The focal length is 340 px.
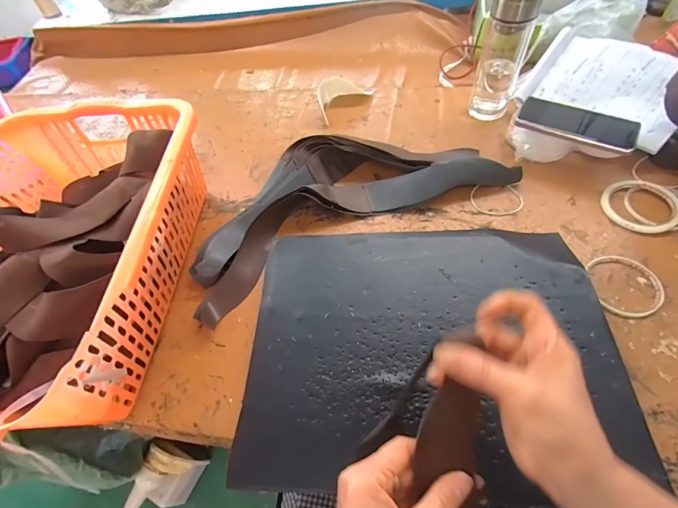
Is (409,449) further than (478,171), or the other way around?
(478,171)

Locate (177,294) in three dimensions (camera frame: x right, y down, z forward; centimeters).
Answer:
(-22.9, 5.7, 48.3)

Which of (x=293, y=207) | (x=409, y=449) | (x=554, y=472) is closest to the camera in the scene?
(x=554, y=472)

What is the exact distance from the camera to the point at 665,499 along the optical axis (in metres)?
0.227

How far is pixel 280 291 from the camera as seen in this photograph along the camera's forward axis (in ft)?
1.495

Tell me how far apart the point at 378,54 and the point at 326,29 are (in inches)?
5.74

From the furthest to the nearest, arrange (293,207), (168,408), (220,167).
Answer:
(220,167)
(293,207)
(168,408)

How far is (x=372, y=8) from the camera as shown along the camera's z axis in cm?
80.2

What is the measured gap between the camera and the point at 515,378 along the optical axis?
0.236 m

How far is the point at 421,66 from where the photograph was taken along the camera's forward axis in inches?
31.86

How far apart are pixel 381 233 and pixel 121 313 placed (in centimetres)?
33.3

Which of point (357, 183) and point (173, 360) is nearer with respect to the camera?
point (173, 360)

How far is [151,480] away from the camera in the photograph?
0.829 m

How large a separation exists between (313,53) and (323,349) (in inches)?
29.82

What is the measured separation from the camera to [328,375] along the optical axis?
38.7 centimetres

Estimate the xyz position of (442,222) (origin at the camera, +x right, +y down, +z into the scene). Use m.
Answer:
(0.156, -0.047, 0.513)

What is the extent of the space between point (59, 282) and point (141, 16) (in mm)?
886

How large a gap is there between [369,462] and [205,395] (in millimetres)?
247

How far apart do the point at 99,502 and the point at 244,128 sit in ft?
3.465

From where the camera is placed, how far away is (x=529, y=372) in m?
0.240

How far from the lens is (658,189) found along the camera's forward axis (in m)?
0.490

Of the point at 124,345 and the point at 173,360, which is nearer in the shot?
the point at 124,345

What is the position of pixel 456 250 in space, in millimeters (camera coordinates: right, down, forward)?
(159, -5, 458)
